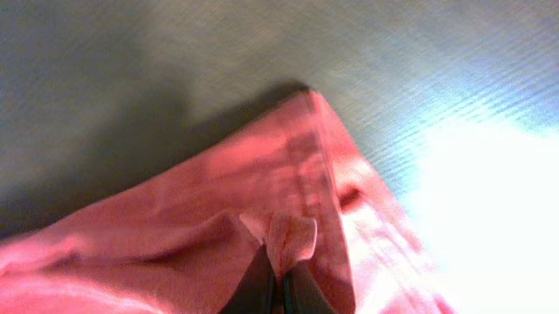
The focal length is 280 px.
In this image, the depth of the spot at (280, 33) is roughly 15.7 cm.
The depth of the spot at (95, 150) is 19.0 cm.
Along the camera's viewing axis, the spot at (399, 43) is 15.3 cm out.
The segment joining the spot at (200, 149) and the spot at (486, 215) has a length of 18.9 cm.
